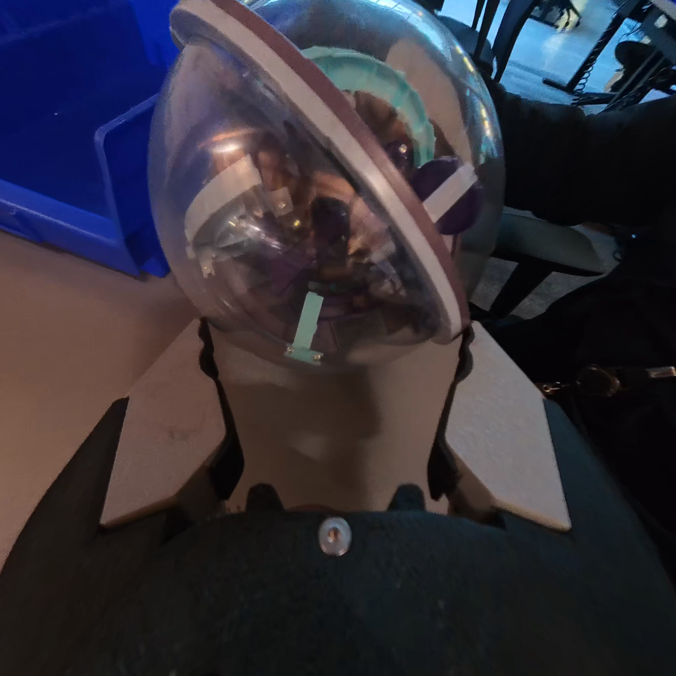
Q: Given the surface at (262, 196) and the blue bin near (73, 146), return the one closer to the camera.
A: The surface at (262, 196)
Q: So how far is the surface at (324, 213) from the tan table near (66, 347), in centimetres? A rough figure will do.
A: 19cm
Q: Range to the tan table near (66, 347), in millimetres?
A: 171mm
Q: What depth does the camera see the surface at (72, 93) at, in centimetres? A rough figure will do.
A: 27cm
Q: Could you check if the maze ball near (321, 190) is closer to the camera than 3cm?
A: No
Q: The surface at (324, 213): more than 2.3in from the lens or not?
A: Yes
